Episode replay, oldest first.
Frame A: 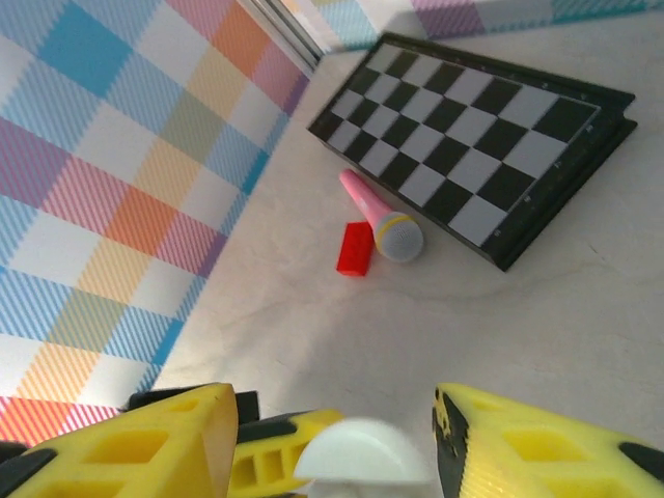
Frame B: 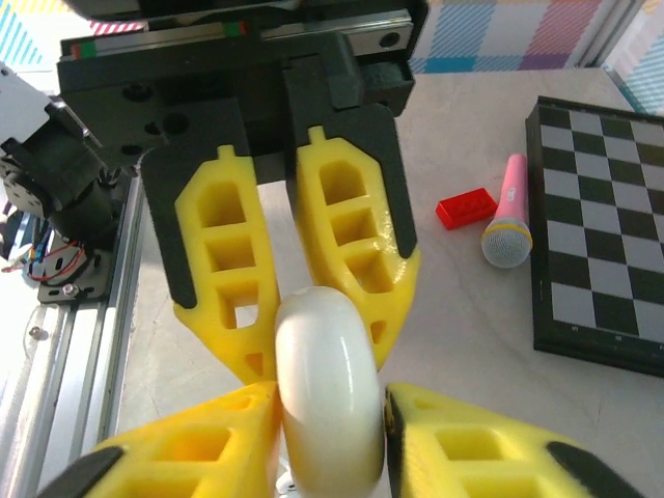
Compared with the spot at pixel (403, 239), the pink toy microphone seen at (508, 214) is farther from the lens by 347 mm.
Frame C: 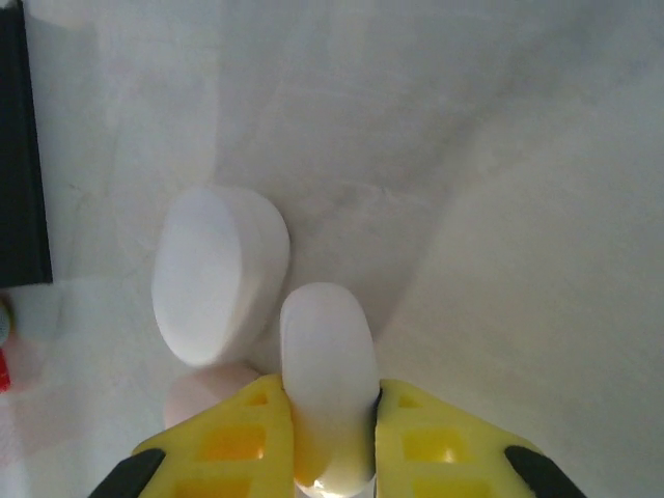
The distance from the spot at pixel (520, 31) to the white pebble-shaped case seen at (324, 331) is 76 mm.
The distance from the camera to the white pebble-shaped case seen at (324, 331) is 84 mm.
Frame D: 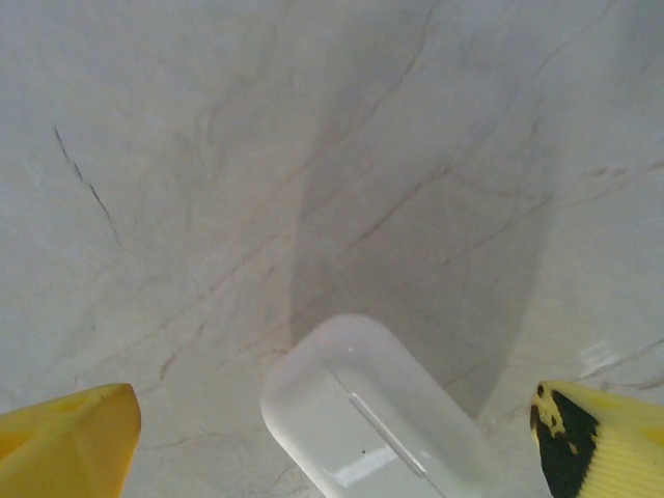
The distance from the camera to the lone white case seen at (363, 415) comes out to 119 mm.
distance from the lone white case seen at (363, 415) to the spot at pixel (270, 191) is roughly 71 mm
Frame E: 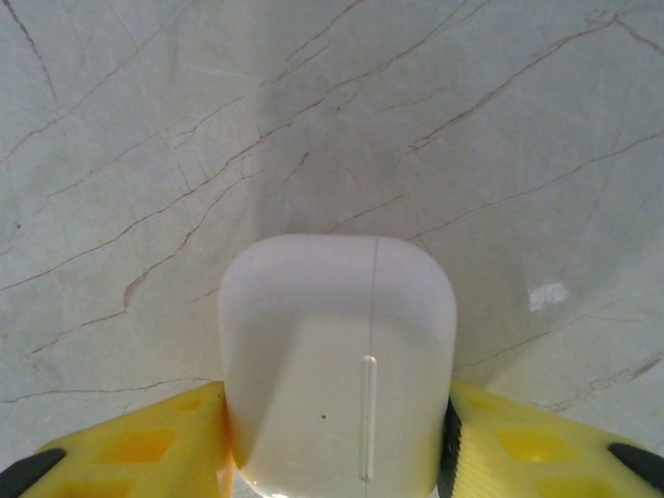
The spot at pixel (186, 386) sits 100 mm from the camera.
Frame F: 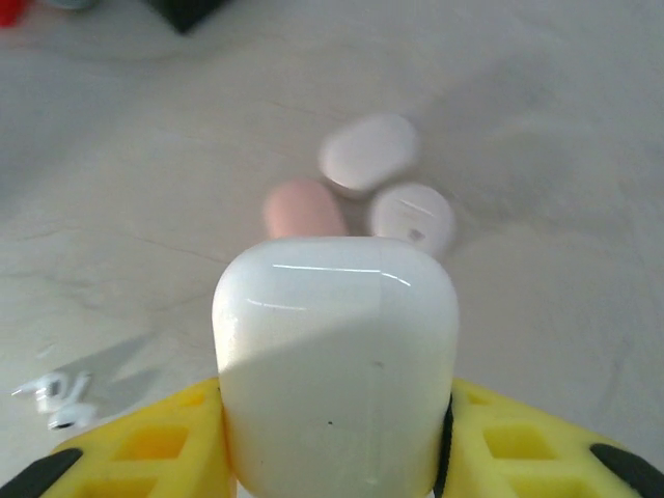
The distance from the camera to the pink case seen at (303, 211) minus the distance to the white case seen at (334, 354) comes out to 164 mm.
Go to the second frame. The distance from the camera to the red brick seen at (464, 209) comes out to 476 mm.
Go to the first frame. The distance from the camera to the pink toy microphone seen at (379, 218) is 458 mm.
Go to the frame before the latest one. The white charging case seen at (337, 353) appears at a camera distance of 72 mm.
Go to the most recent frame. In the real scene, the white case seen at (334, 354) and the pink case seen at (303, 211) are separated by 169 mm, point to point.
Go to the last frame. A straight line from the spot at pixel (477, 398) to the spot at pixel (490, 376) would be 154 mm long.
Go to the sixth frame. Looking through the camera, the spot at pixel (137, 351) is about 245 mm away.
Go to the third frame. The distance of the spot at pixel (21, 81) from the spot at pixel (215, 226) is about 231 mm.
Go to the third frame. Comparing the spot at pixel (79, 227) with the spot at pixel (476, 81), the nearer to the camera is the spot at pixel (476, 81).
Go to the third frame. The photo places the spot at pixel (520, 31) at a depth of 86 mm.
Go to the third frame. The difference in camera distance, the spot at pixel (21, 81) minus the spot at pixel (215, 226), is 136 mm.
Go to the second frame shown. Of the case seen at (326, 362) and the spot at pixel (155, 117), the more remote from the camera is the spot at pixel (155, 117).
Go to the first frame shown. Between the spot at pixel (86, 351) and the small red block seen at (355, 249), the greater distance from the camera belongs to the spot at pixel (86, 351).
